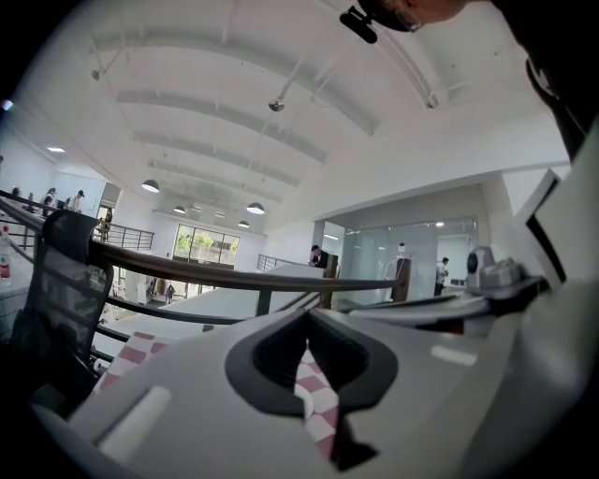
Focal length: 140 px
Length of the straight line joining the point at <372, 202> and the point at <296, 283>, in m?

1.997 m

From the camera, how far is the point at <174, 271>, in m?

0.430 m

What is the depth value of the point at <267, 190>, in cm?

468.6 cm

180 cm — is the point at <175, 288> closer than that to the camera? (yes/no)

no

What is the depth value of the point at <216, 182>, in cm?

398.2 cm

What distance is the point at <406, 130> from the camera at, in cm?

148.6 cm

